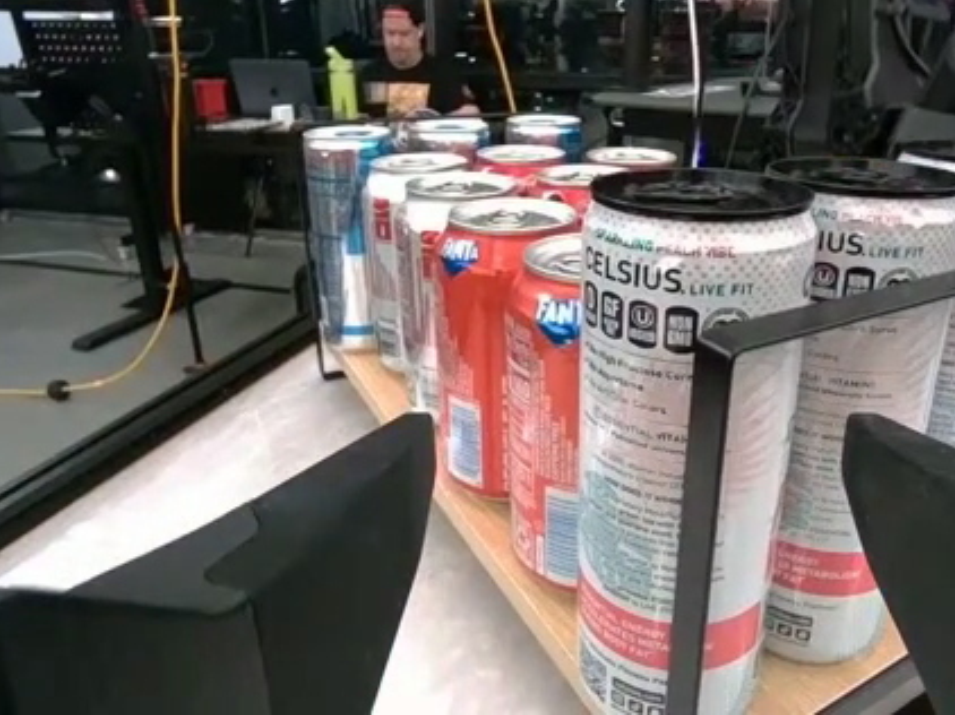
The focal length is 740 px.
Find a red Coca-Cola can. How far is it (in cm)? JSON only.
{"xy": [494, 227], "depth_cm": 28.2}
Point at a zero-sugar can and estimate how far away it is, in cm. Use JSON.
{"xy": [544, 308], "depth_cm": 22.9}
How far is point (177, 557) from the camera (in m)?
0.063
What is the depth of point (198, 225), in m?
3.436
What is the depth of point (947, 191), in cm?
18.8
